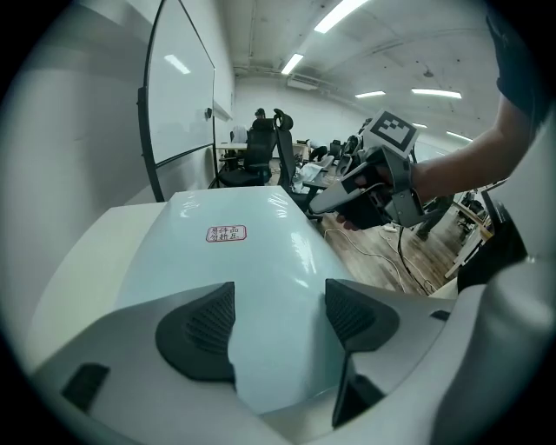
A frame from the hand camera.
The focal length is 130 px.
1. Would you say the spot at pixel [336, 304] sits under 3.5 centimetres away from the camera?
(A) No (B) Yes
(A) No
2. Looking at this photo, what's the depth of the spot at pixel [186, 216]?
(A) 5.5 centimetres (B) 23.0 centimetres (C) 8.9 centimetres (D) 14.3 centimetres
(D) 14.3 centimetres
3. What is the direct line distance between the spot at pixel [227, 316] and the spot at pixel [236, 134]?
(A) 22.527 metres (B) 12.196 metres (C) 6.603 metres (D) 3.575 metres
(D) 3.575 metres
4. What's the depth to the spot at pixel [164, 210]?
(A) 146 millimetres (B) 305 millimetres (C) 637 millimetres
(A) 146 millimetres
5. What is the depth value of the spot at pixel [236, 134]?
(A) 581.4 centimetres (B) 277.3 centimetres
(B) 277.3 centimetres
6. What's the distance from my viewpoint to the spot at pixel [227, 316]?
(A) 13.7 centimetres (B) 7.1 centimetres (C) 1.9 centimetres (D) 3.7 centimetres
(B) 7.1 centimetres
